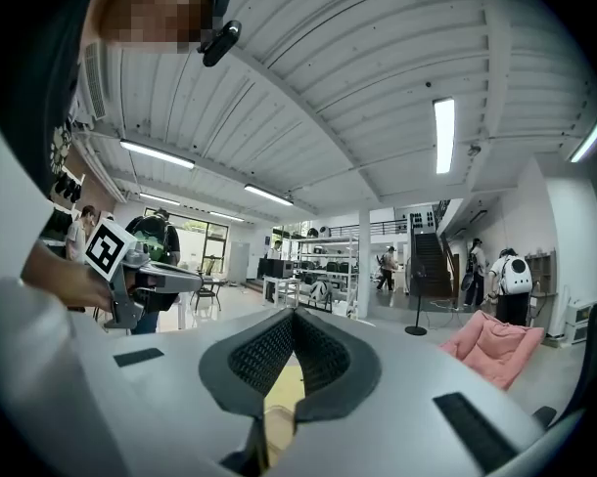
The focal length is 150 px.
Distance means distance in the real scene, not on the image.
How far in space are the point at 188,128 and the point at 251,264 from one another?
4.548 metres

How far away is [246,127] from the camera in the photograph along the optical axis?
5.552 feet

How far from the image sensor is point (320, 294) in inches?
115.83

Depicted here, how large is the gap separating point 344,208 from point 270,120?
9.826 feet

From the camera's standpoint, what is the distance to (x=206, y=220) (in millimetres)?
4875

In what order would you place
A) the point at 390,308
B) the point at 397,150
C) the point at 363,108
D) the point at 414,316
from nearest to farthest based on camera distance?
the point at 363,108, the point at 397,150, the point at 414,316, the point at 390,308

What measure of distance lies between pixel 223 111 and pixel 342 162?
1.961m

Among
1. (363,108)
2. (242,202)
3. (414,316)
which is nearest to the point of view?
(363,108)

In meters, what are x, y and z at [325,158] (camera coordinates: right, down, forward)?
(0.457, -1.339, 2.289)

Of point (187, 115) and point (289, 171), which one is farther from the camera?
point (289, 171)

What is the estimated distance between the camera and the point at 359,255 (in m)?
3.414

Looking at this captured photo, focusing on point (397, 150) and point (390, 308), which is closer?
point (397, 150)

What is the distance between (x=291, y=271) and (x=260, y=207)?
96.02 inches

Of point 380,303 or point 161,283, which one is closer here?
point 161,283

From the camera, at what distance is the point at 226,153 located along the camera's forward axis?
2.243 meters

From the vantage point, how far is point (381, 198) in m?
3.308

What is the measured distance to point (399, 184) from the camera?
267.7 cm

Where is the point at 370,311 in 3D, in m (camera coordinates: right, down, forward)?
(1.691, 1.711, 3.094)

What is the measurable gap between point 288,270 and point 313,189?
2.109m

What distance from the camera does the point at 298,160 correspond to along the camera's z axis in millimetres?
2418

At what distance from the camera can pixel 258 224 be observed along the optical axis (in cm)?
545.7

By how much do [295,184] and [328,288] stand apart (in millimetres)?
2443

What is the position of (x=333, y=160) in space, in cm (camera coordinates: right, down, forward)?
(59.7, -132.3, 231.6)
